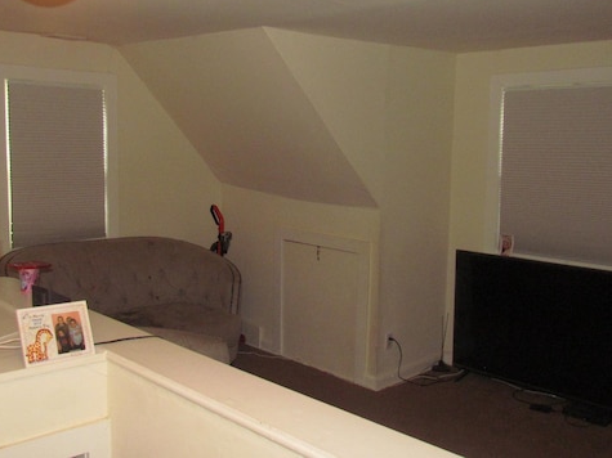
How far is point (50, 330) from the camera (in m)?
1.691
